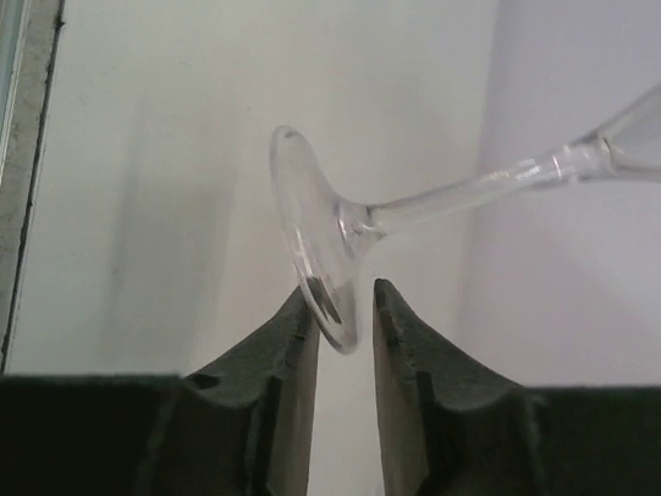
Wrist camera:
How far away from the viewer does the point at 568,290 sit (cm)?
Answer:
Around 73.6 cm
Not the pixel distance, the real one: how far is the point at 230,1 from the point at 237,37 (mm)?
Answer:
Around 16 mm
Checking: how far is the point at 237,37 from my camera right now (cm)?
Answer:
Around 22.8 cm
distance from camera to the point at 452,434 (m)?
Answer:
Around 0.046 m
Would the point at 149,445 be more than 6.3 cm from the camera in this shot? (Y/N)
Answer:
N
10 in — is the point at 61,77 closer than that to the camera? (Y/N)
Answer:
Y
